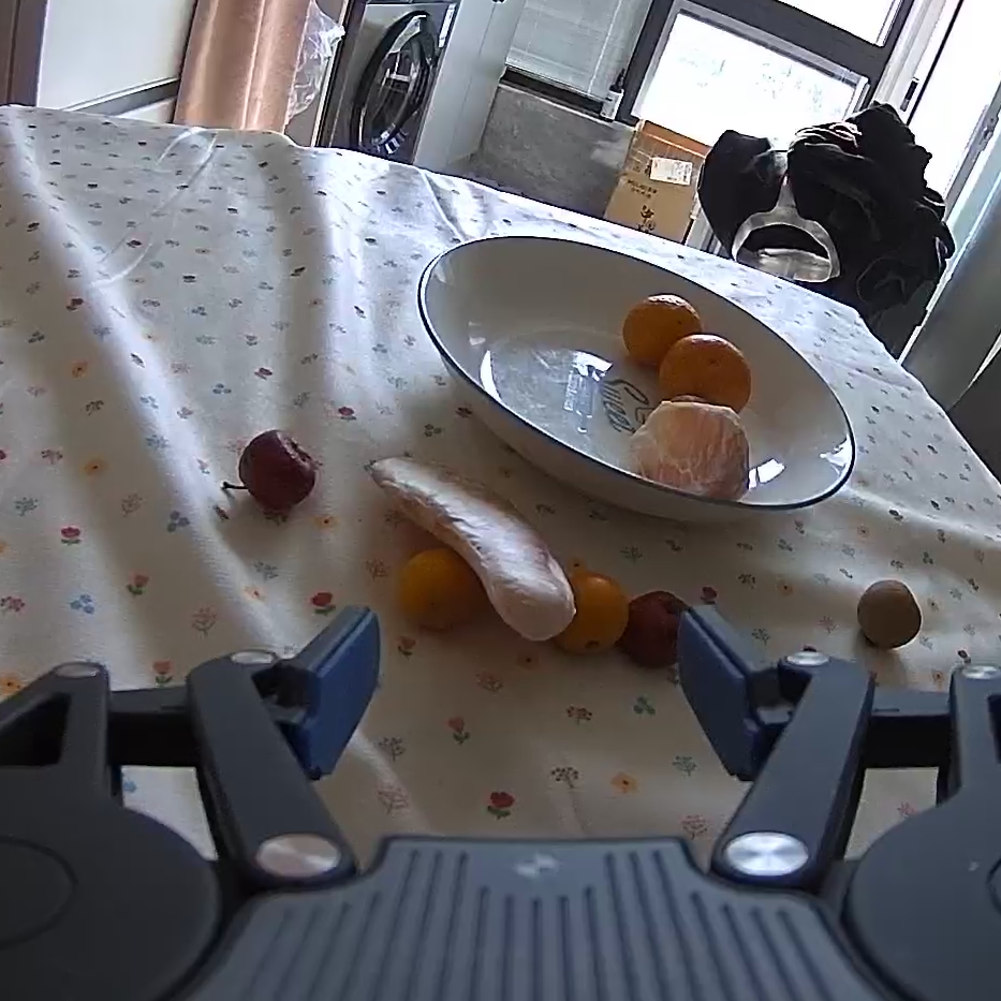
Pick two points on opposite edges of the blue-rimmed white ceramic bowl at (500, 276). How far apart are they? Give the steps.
Actual size ≈ 20.1 cm
Edges: (419, 286), (845, 481)
Size in pixels = √((845 − 419)² + (481 − 286)²) = 469 px
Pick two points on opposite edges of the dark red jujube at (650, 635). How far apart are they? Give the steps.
Actual size ≈ 2.5 cm
Edges: (642, 666), (663, 591)
Size in pixels = √((663 − 642)² + (666 − 591)²) = 78 px
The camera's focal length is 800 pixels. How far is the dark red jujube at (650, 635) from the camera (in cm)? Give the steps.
Depth = focal length × actual size / size in pixels = 800 × 2.5 / 78 = 25.6 cm
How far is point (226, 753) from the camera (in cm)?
7.3
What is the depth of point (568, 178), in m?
2.864
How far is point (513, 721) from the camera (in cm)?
22.1
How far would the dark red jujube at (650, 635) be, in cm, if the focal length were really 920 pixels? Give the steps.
Depth = focal length × actual size / size in pixels = 920 × 2.5 / 78 = 29.5 cm
